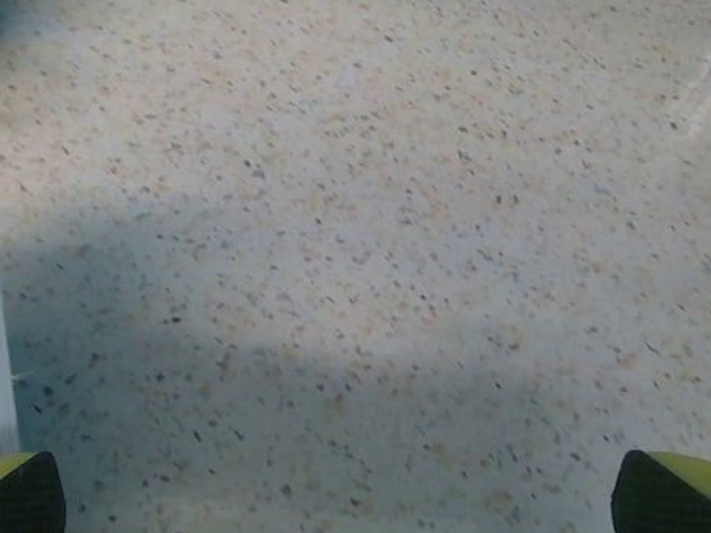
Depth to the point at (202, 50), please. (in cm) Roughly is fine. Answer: The camera is 27cm from the point at (202, 50).
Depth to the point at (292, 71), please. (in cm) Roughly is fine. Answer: The camera is 27cm from the point at (292, 71).
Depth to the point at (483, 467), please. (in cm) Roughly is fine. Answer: The camera is 18cm from the point at (483, 467).
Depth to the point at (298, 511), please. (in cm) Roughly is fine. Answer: The camera is 17cm from the point at (298, 511).
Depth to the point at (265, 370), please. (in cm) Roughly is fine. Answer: The camera is 19cm from the point at (265, 370).
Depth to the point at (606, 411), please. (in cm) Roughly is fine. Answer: The camera is 20cm from the point at (606, 411).
